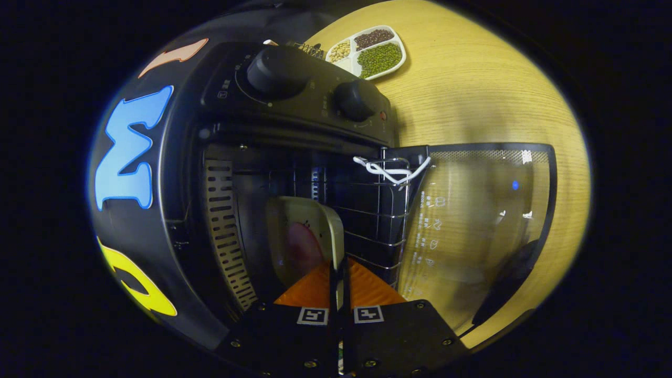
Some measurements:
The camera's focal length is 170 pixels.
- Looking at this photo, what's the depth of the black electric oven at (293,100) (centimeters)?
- about 8.1 centimeters
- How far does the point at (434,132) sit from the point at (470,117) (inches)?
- about 1.7 inches
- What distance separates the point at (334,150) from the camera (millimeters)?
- about 117 millimeters
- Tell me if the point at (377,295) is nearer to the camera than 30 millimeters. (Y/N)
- N
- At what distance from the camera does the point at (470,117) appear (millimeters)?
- about 105 millimeters
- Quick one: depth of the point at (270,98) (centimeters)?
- about 7.2 centimeters
